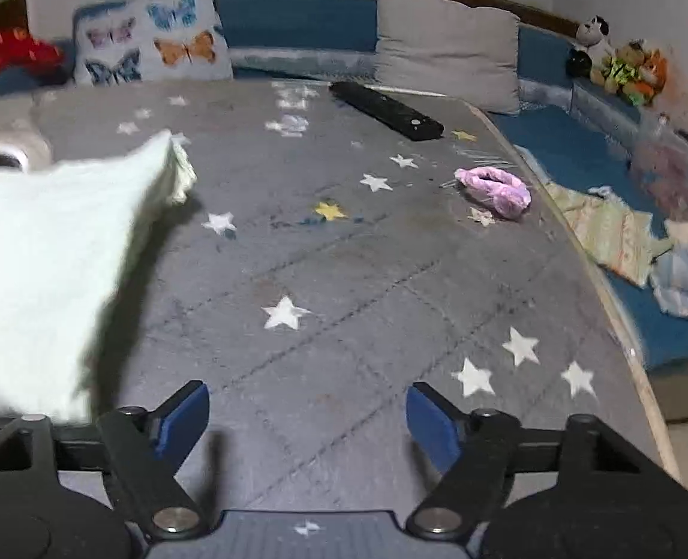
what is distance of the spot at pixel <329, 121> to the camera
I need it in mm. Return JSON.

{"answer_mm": 453}

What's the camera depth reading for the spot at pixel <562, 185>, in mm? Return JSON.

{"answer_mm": 1130}

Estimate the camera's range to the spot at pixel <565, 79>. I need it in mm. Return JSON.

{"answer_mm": 1705}

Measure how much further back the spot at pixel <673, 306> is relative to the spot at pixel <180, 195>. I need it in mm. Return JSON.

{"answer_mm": 482}

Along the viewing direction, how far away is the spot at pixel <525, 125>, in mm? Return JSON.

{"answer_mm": 1542}

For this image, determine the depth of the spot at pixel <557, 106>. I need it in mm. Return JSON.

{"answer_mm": 1747}

